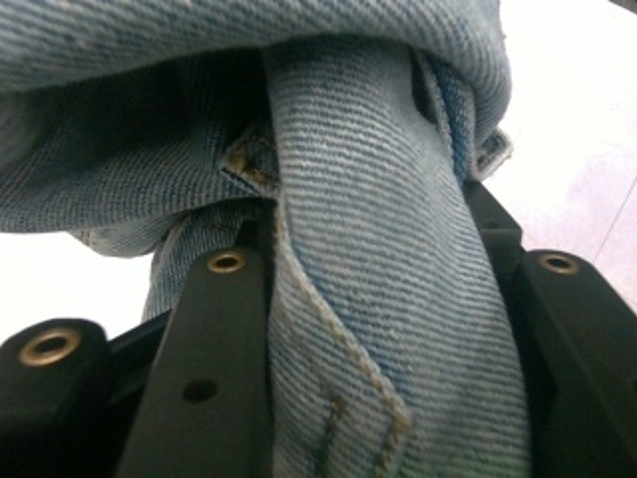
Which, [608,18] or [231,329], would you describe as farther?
[608,18]

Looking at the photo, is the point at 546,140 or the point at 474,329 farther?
the point at 546,140

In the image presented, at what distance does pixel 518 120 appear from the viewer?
334 millimetres

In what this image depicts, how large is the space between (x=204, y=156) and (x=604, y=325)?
8.0 cm

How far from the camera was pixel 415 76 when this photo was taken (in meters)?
0.078

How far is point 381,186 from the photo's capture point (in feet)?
0.219

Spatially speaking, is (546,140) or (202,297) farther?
(546,140)

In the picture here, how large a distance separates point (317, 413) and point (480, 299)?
32mm

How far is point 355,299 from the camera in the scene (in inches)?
2.55

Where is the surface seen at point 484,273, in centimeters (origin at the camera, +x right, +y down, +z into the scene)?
(2.9, 0.6, 7.3)

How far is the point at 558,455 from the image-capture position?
59 millimetres

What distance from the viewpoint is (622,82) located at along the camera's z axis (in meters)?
0.346

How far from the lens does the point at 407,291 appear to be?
6.6 cm

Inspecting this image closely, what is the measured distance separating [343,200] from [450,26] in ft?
0.115

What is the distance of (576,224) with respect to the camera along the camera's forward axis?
30.9cm

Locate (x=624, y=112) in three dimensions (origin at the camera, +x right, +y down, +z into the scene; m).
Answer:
(0.249, -0.103, 0.338)
